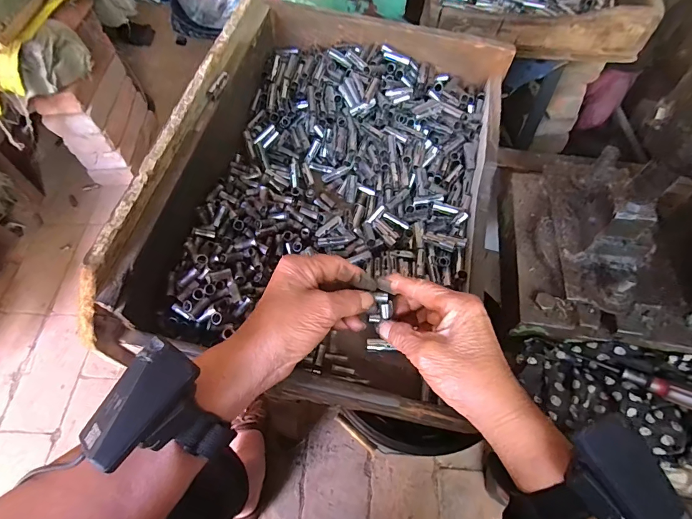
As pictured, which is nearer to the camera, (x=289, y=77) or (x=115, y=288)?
(x=115, y=288)

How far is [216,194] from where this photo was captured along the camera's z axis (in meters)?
0.443

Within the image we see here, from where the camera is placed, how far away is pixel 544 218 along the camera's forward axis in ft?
1.479

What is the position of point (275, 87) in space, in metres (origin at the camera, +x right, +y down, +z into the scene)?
(-0.097, -0.234, 0.528)

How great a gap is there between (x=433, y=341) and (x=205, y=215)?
28.5cm

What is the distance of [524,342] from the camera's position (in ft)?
1.388

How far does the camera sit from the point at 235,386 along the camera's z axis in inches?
10.12

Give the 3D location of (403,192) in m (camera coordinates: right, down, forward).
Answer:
(0.073, -0.084, 0.495)

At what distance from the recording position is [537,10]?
2.089 feet

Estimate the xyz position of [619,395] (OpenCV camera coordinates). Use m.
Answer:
(0.255, 0.128, 0.369)

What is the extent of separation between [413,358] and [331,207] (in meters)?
0.259

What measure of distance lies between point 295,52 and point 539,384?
0.536 metres

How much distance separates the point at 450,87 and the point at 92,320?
0.529m

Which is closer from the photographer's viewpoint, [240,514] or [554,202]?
[554,202]

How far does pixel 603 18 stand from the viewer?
56.5 cm

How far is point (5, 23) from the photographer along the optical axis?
61.8 centimetres

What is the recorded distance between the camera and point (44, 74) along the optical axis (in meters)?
0.720

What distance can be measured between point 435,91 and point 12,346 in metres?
0.947

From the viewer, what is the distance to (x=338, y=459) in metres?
0.703

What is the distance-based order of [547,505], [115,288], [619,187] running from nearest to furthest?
1. [547,505]
2. [115,288]
3. [619,187]

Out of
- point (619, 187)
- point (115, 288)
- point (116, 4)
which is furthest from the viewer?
point (116, 4)

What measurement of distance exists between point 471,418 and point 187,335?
275mm

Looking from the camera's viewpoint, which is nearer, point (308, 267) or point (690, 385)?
point (308, 267)
